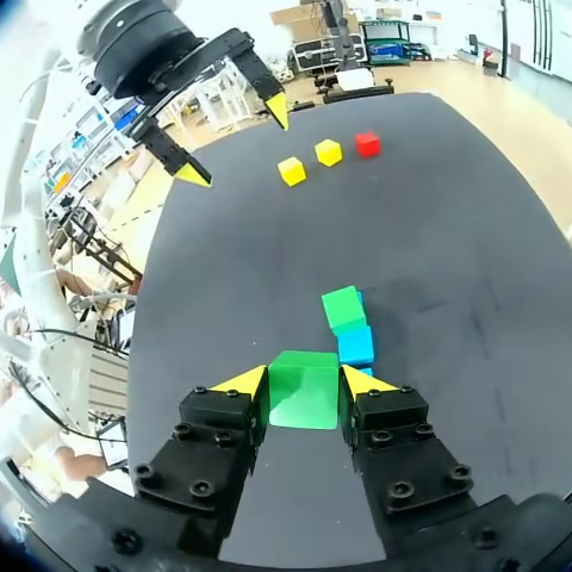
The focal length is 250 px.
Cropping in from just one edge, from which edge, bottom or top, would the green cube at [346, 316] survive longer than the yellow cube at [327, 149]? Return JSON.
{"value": "top"}
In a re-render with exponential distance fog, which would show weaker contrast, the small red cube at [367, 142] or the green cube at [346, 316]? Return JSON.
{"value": "the small red cube"}
